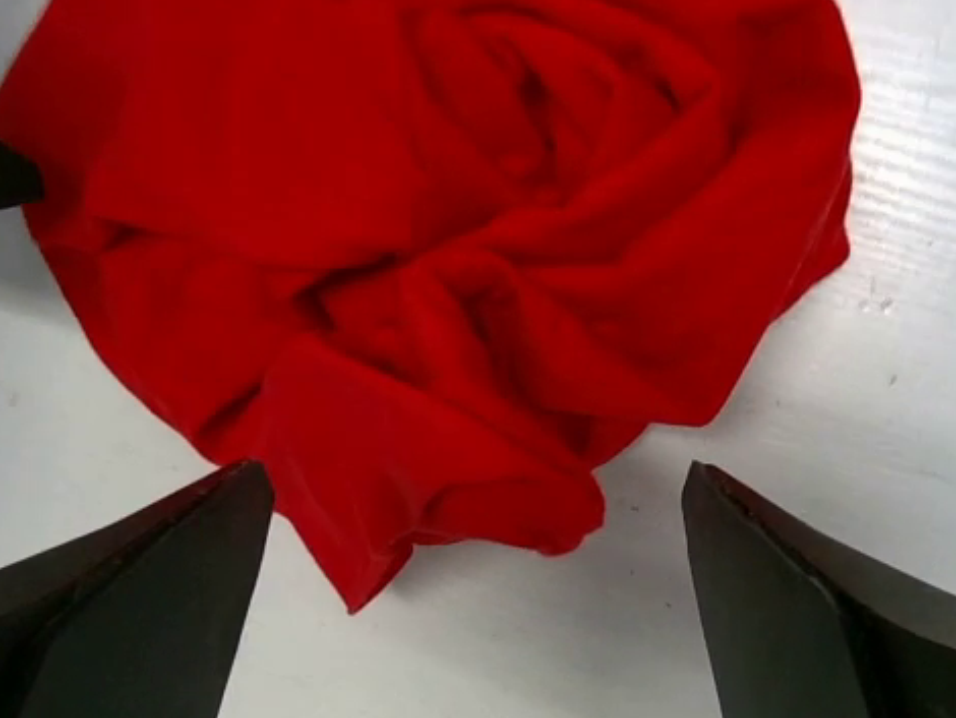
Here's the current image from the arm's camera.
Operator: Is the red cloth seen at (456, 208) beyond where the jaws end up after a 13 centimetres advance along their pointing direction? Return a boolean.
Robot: False
